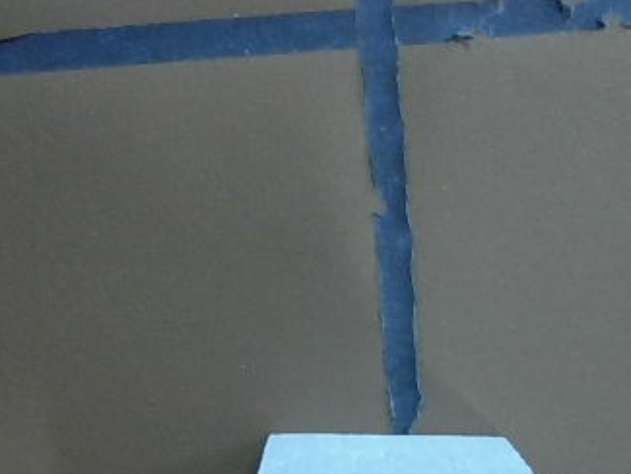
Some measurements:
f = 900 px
point (x=393, y=249) camera depth - 23.2 centimetres.
3D dist point (x=4, y=286) to point (x=319, y=270) - 7.9 centimetres.
sensor-to-point (x=57, y=237) distance - 23.2 centimetres.
point (x=562, y=138) depth value - 23.2 centimetres.
point (x=226, y=438) depth (from camera) - 23.3 centimetres.
viewer distance to point (x=319, y=270) - 23.2 centimetres.
